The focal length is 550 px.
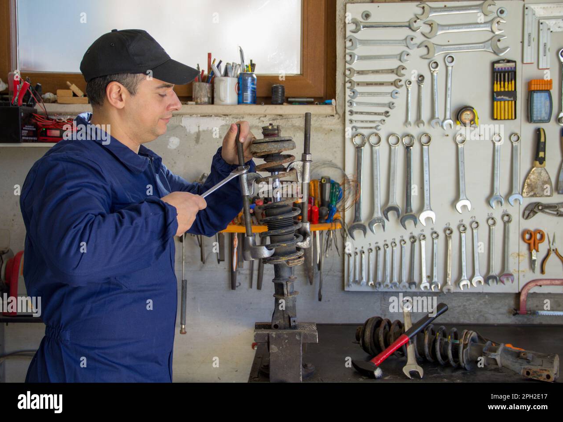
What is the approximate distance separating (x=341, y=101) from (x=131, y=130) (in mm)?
1614

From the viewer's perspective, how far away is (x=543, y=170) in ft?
9.27

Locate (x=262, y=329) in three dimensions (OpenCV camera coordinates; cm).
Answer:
(-6, 36, 164)

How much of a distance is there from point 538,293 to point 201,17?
2328 mm

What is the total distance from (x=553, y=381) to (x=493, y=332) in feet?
2.49

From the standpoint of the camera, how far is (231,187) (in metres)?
1.72

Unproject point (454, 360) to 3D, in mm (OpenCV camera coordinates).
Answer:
(657, 569, 2071)

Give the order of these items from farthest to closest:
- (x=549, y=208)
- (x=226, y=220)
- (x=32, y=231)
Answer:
(x=549, y=208) → (x=226, y=220) → (x=32, y=231)

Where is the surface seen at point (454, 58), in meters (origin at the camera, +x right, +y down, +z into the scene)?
(0.89, -0.79, 2.80)

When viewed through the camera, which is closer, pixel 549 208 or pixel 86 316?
pixel 86 316

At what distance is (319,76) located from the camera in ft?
9.68

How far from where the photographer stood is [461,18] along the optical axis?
2.78m

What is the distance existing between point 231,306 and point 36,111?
142 cm

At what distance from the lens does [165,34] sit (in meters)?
2.98

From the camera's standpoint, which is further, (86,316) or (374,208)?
(374,208)

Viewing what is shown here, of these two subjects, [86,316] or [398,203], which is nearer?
[86,316]

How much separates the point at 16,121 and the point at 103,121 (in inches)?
55.3

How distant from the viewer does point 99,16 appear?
9.78ft

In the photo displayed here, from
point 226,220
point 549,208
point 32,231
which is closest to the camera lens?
point 32,231

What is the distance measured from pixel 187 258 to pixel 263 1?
1.45 metres

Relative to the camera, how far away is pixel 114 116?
4.74 ft

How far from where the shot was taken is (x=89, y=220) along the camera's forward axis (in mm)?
1140

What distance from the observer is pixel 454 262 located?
9.45 ft
